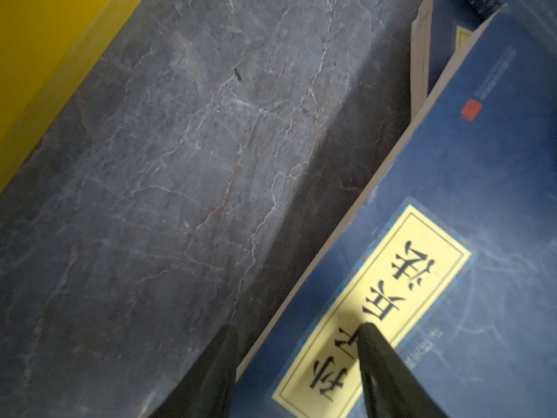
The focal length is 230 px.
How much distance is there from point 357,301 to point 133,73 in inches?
5.26

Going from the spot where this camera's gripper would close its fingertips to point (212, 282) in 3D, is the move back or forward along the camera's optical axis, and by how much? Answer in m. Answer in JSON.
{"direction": "forward", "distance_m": 0.020}

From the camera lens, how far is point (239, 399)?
9.6cm

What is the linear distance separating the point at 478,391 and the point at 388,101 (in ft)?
0.43

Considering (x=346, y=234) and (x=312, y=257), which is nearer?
(x=346, y=234)

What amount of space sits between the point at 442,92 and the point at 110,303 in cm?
16.1

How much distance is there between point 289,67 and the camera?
11.8cm

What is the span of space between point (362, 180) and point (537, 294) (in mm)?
84

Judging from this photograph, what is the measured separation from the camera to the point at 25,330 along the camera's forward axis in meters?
0.11

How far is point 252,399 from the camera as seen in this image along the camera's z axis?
3.76 inches

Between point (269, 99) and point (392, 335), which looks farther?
point (269, 99)

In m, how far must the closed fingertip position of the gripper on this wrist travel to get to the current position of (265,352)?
0.01

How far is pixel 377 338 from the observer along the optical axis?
8.1 centimetres

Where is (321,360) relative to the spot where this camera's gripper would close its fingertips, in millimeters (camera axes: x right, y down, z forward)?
(12, 7, 0)

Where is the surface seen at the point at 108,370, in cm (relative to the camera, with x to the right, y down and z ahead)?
(-7.4, 6.6, 11.0)

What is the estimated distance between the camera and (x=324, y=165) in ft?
0.40

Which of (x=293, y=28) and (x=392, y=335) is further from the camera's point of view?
(x=293, y=28)

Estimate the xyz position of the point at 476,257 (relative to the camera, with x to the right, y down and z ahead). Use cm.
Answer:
(7.9, 1.8, 8.8)

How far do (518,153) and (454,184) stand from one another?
0.03 meters

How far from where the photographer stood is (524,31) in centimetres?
8.3

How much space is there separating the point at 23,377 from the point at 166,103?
0.12 metres

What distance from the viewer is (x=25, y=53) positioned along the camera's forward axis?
9.4 cm

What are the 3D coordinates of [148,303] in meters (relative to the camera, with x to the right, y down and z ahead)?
(-0.058, 0.040, 0.112)

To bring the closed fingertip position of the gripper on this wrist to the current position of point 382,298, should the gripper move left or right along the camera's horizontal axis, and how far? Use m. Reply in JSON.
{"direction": "right", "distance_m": 0.036}

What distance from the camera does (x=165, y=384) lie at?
11.3 cm
